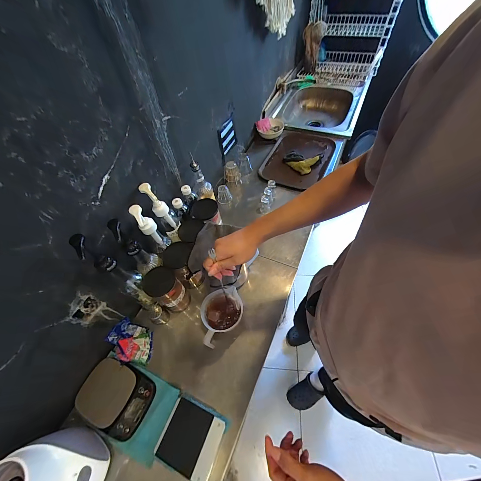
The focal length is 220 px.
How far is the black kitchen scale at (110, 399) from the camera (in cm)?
63.4
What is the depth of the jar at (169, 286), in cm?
70.7
